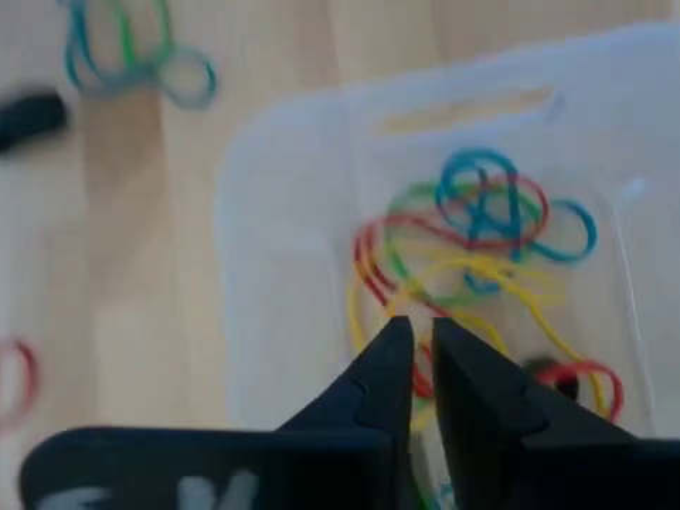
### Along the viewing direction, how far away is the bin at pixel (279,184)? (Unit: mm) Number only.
216

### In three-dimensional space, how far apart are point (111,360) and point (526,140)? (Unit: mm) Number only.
216

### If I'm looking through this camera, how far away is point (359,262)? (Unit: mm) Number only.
200

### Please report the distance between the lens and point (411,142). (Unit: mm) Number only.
202

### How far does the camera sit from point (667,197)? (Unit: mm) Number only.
172

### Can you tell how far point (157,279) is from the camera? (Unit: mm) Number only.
225

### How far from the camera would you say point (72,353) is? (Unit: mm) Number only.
232

